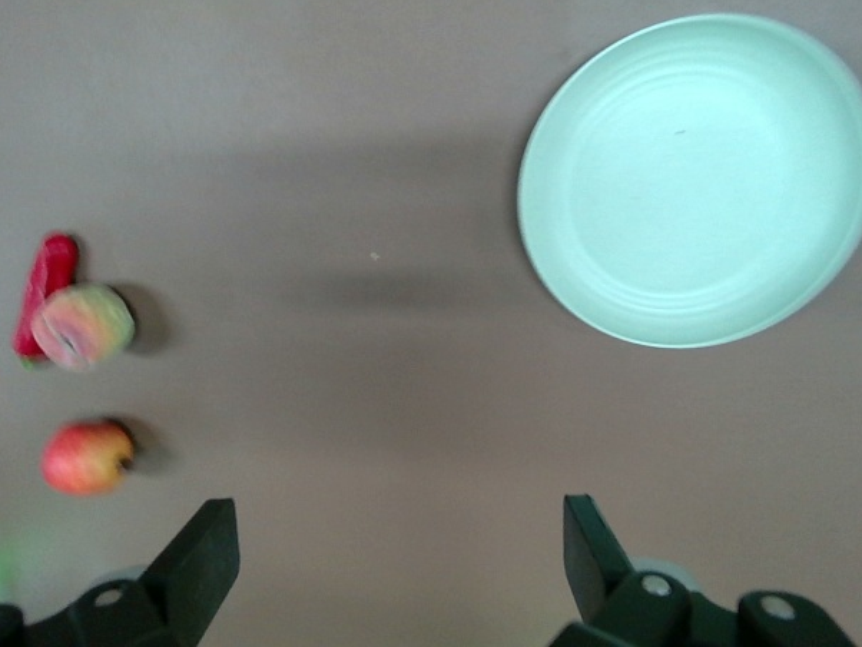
### which direction should the robot hand go, and how much, to face the green plate seen at (699, 175) straight on
A: right by 0.197 m, up by 0.125 m
B: right by 0.197 m, down by 0.125 m
C: left by 0.197 m, down by 0.125 m
D: left by 0.197 m, up by 0.125 m
A

### How far forward, along the gripper's axis, is the green plate seen at (699, 175) from the tips of the jaws?
A: 0.145 m
B: 0.089 m
C: 0.054 m
D: 0.237 m
D

